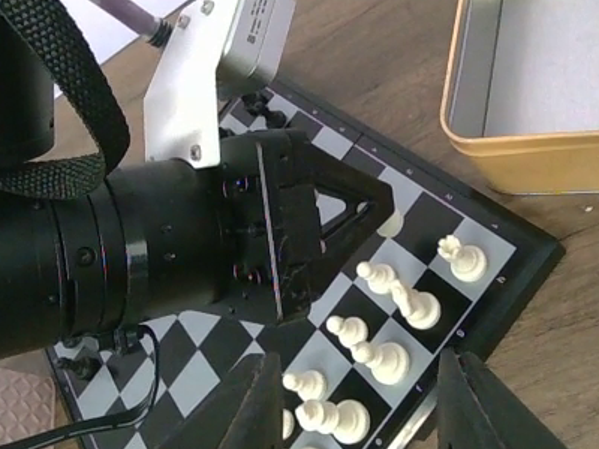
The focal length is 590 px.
Along the approach axis only, how far from the fingertips to the board seen at (204, 346)?
20.9 cm
Sideways adjustment for the board seen at (204, 346)?
9.3 cm left
